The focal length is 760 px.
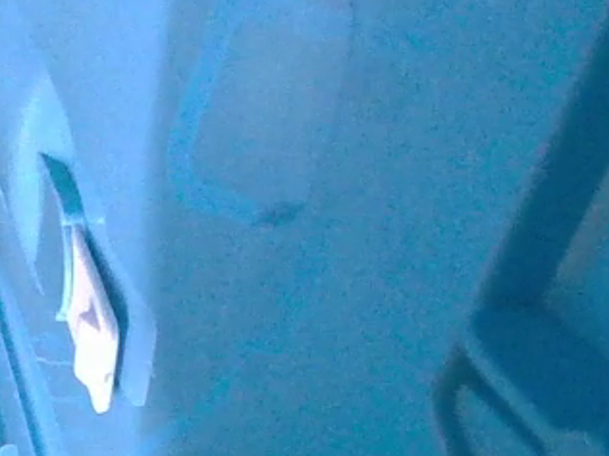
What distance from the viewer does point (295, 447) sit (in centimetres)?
7.1

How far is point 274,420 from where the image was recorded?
7.5 centimetres

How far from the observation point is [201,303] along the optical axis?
0.293 ft

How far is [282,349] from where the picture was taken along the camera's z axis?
2.90 inches

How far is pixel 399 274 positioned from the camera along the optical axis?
5.9cm

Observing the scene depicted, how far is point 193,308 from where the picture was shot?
9.1cm

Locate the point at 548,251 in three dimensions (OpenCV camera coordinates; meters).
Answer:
(0.016, 0.002, 0.049)

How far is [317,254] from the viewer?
0.224ft

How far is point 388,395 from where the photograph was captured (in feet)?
0.195

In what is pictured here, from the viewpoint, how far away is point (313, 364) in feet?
0.226
